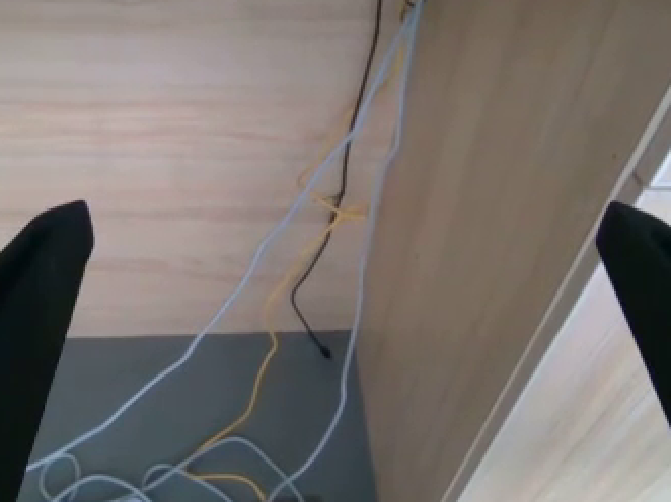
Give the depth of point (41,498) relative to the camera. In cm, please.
102.2

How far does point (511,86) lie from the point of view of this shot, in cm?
57.1

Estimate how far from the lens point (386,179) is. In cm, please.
97.6

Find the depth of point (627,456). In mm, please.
653

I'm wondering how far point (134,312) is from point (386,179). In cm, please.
50.7

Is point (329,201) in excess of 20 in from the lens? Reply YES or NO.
YES.

